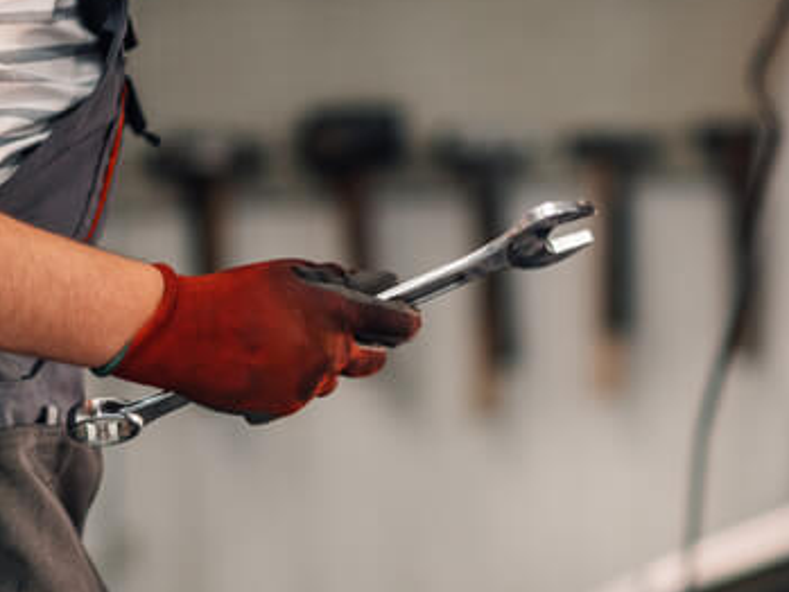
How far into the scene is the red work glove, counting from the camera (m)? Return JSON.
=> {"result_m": 1.43}
